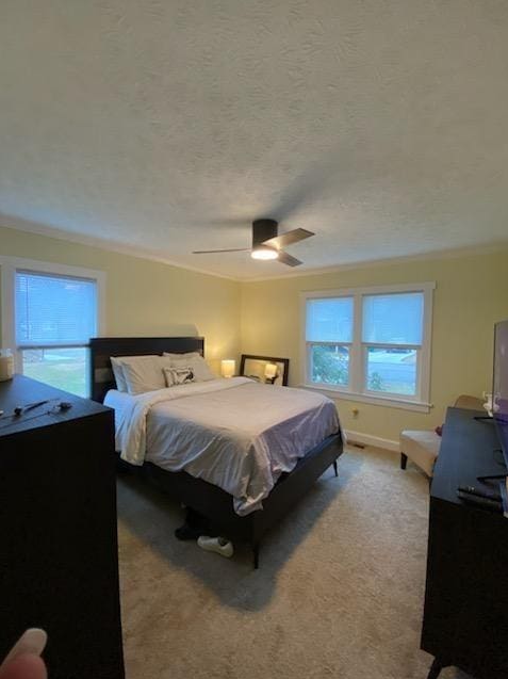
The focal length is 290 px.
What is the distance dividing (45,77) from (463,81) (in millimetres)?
1627

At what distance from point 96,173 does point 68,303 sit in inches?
68.4

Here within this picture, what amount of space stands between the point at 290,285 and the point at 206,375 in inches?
79.4

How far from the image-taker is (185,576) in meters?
1.85

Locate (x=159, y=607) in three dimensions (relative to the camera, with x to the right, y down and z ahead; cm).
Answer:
(-53, 149, 164)

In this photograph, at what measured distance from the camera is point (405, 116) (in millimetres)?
1316

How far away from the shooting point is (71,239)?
3.10 meters

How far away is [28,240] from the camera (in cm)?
281

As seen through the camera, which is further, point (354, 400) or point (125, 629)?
point (354, 400)

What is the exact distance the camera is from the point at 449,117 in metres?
1.32

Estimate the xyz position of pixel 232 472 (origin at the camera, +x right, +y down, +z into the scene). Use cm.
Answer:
(-14, 88, 194)

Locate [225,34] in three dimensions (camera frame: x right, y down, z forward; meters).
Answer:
(-0.10, -1.01, 0.98)

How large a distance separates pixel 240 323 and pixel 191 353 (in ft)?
4.73

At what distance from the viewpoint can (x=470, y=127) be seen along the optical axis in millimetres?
1373

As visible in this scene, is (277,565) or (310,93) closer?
(310,93)

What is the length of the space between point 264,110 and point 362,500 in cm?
302

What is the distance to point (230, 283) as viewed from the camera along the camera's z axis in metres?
5.15

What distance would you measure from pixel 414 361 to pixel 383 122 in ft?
10.0

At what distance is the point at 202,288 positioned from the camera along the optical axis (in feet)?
15.2

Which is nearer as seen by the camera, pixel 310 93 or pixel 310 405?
pixel 310 93

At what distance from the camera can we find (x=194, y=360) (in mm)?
3933

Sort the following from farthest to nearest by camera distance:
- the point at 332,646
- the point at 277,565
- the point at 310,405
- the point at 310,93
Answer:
1. the point at 310,405
2. the point at 277,565
3. the point at 332,646
4. the point at 310,93

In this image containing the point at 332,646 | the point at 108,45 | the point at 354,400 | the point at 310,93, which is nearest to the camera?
the point at 108,45
